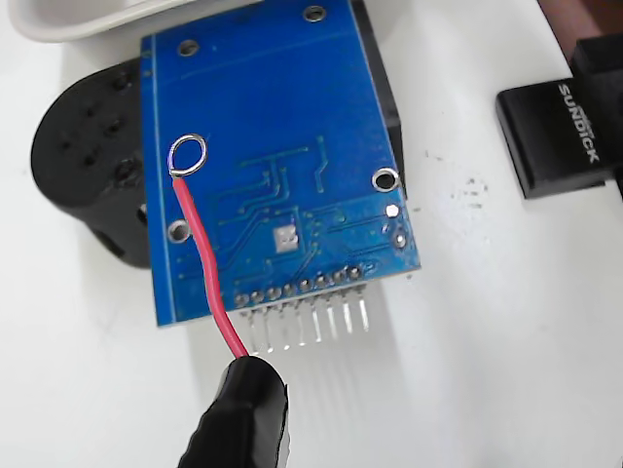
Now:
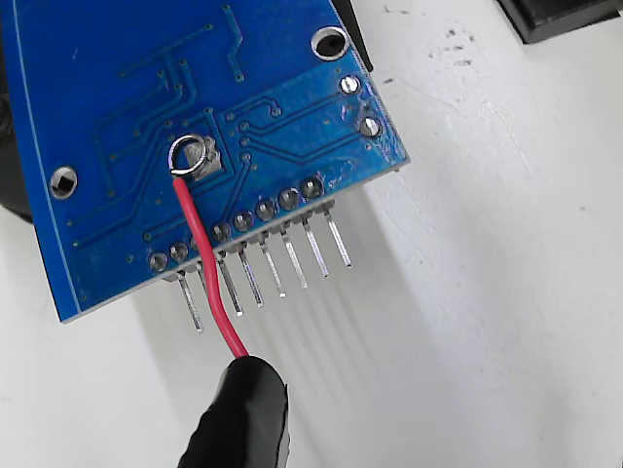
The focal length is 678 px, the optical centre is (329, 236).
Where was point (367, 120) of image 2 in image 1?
[399, 236]
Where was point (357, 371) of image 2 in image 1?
[351, 417]
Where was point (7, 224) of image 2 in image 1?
[90, 250]
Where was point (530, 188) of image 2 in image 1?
[505, 307]
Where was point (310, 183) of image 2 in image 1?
[354, 270]
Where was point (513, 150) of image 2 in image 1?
[498, 277]
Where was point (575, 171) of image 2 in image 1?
[542, 300]
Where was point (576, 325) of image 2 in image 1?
[520, 412]
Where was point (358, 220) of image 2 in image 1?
[374, 308]
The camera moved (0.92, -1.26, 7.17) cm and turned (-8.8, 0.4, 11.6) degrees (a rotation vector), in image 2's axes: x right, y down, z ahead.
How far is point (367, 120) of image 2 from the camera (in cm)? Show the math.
In image 1: (399, 236)
Lens distortion: small
Without the rotation = (399, 236) rotated by (8.8, -0.4, -11.6) degrees = (383, 118)
Parallax in x = 383 - 367 = 16 px
Pixels from centre = 383 - 329 = 54 px
Depth = (focal length * move right - pixels from centre * move ahead) / parallax = (678 * 0.92 - 54 * 7.17) / 16 = (623.76 - 387.18) / 16 = 236.58 / 16 = 14.8 cm
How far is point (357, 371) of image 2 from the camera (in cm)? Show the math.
In image 1: (351, 417)
Lens distortion: too large to triangulate
Depth ≈ 20.9 cm
